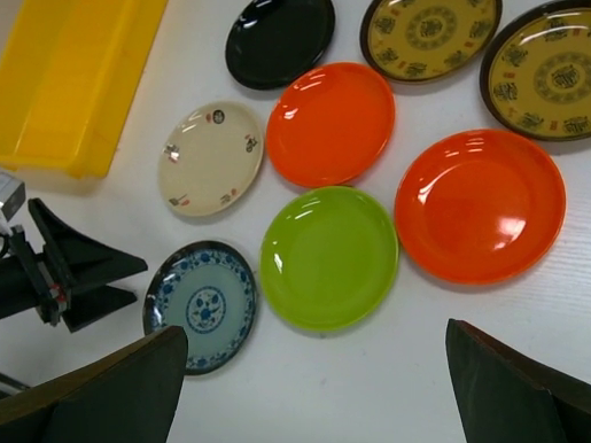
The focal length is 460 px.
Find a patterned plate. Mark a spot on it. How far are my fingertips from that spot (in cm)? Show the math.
Where the fingertips would meet: pixel (315, 333), depth ~ 14.9 cm
Patterned plate: pixel (417, 38), depth ~ 49.0 cm
Forward = object depth - fingertip depth = 49.0 - 14.9 = 34.1 cm
Right of the fingertips ~ 9.8 cm
Down from the fingertips ~ -27.6 cm
Straight-line distance = sqrt(forward**2 + right**2 + down**2) = sqrt(34.1**2 + 9.8**2 + (-27.6)**2) = 45.0 cm
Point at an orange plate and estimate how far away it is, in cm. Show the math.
Position in the image: (481, 201)
Edges: (396, 207), (565, 207)
Size in pixels = 565 - 396 = 169 px
Actual size ~ 14.8 cm
Depth = focal length * actual size / size in pixels = 460 * 14.8 / 169 = 40.3 cm
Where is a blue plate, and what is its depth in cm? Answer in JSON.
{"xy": [203, 293], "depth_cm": 51.3}
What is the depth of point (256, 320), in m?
0.484
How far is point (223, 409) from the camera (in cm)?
47.4
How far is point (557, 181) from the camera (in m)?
0.390
